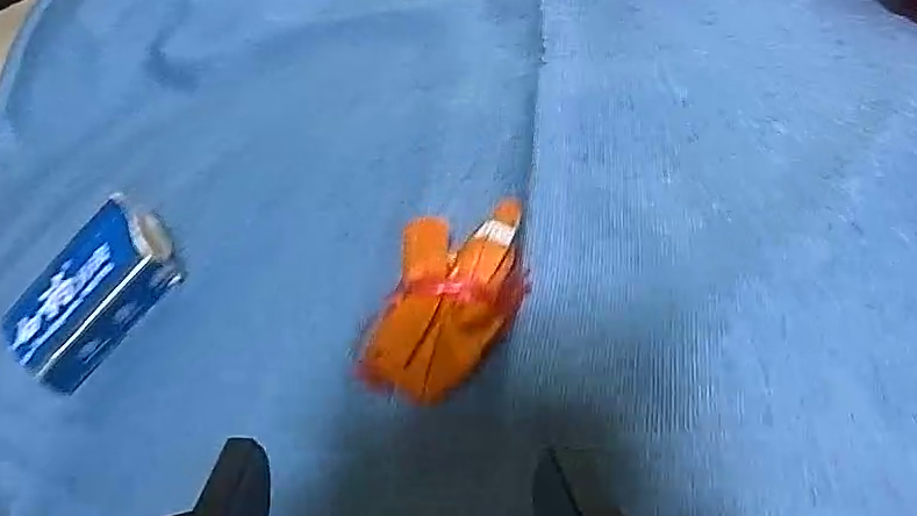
How wide is the crumpled orange wrapper located at (442,314) where the fingers would close on it? In cm, please. No need to be exact. Answer: 4 centimetres.
Can u tell how long the crumpled orange wrapper located at (442,314) is
In cm, please. No need to be exact. Answer: 6 centimetres.
Work out how far the blue blanket located at (790,203) is from the flat blue box located at (95,293). In cm, please. No need to be exact. Answer: 27 centimetres.
